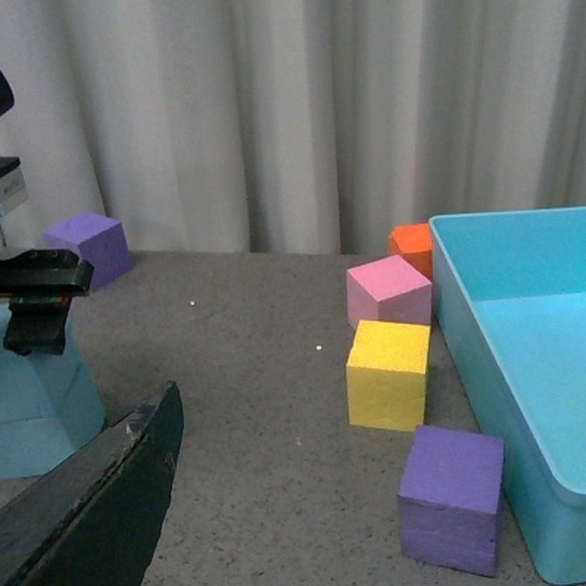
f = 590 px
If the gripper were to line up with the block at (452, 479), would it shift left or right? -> right
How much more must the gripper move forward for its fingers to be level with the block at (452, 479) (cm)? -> 16 cm
